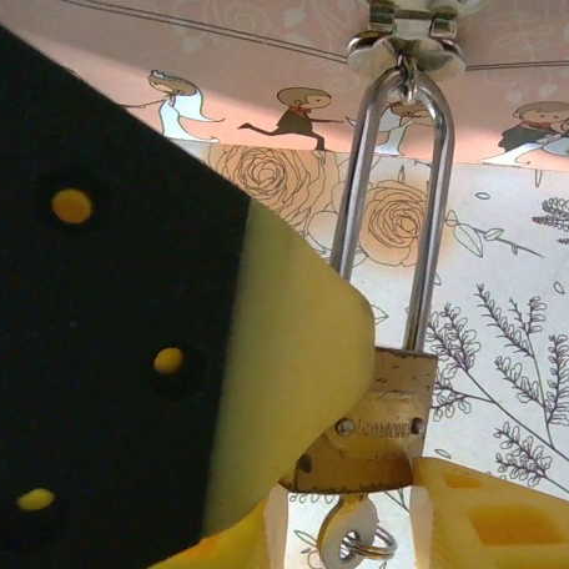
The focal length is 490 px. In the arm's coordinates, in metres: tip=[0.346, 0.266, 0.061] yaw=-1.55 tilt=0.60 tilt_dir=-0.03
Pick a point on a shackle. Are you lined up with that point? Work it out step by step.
Shackle: pixel (404, 80)
Spot straight below the gripper: (349, 484)
Gap right in the image ≈ 0.011 m
Gap up in the image ≈ 0.075 m
Image right, in the arm's axes = (cos(yaw), sin(yaw)) = (cos(-1.55), sin(-1.55)) = (0.021, -1.000)
Image up, in the arm's axes = (-sin(yaw), cos(yaw)) = (1.000, 0.021)
Move = gap right * image right + gap up * image up = 0.011 * (0.021, -1.000) + 0.075 * (1.000, 0.021) = (0.075, -0.009) m
Target = tip + move = (0.346, 0.266) + (0.075, -0.009) = (0.421, 0.257) m
Distance to move = sqrt(0.075^2 + (-0.009)^2) = 0.076 m
Lined up (within 0.02 m)? 0.076 >= 0.02, so no
